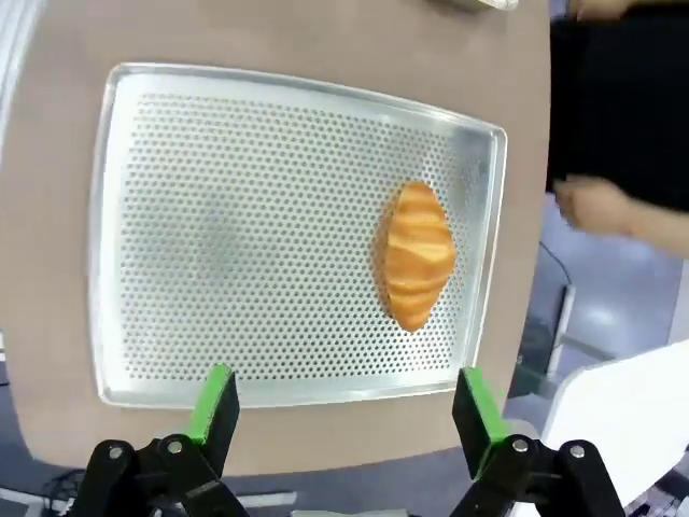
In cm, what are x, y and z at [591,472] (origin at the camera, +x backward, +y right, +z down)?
(-7.3, 6.1, 5.1)

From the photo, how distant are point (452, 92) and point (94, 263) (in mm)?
389

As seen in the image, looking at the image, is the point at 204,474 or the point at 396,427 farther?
the point at 396,427

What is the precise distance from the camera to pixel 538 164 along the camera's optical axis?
0.432 meters

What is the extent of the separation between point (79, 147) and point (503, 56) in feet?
1.508

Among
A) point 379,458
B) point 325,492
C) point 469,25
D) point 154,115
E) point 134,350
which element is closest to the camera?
point 154,115

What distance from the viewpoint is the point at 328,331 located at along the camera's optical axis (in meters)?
0.374

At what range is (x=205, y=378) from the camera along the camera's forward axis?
34.1 centimetres

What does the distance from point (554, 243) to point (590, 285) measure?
0.418m

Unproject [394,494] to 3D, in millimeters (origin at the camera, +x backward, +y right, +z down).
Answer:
(-1611, 232, 1078)

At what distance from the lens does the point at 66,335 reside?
0.963 ft

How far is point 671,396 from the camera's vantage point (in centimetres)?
74.3

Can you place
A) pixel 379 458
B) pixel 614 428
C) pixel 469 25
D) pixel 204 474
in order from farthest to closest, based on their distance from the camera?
pixel 614 428 → pixel 379 458 → pixel 469 25 → pixel 204 474

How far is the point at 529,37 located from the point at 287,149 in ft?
1.147

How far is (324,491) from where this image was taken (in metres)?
1.478

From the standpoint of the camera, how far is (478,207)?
0.409 m

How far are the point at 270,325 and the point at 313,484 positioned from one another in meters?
1.393

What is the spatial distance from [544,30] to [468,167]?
0.250 meters

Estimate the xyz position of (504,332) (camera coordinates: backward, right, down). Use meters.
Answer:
(-0.456, 0.199, 0.083)

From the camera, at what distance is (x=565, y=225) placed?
1.662 m

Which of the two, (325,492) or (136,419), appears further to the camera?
(325,492)

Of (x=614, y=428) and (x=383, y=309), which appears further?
(x=614, y=428)

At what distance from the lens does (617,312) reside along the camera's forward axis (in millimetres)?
1956
